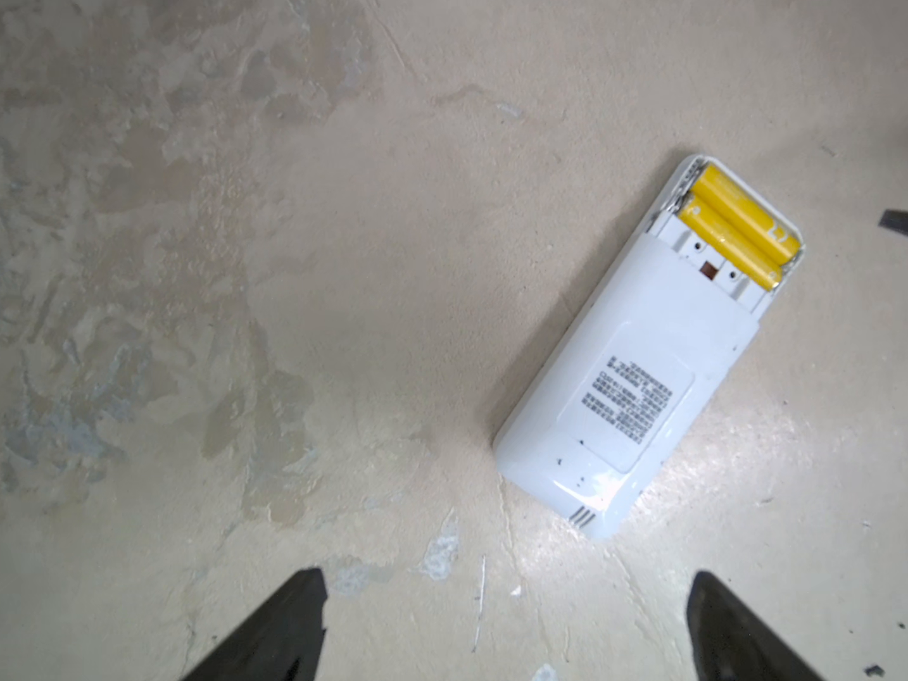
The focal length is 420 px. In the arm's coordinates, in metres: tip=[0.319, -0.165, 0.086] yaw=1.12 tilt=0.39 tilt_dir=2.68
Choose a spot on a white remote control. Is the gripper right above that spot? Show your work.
White remote control: at (636, 373)
Spot straight below the gripper: (498, 475)
Gap right in the image ≈ 0.047 m
Gap up in the image ≈ 0.040 m
Image right, in the arm's axes = (cos(yaw), sin(yaw)) = (cos(1.12), sin(1.12)) = (0.436, 0.900)
Image up, in the arm's axes = (-sin(yaw), cos(yaw)) = (-0.900, 0.436)
Move = gap right × image right + gap up × image up = 0.047 × (0.436, 0.900) + 0.040 × (-0.900, 0.436) = (-0.016, 0.060) m
Goal = tip + move = (0.319, -0.165) + (-0.016, 0.060) = (0.303, -0.105) m
Length of the move = √((-0.016)² + 0.060²) = 0.062 m
Lined up (within 0.02 m)? 0.062 ≥ 0.02, so no
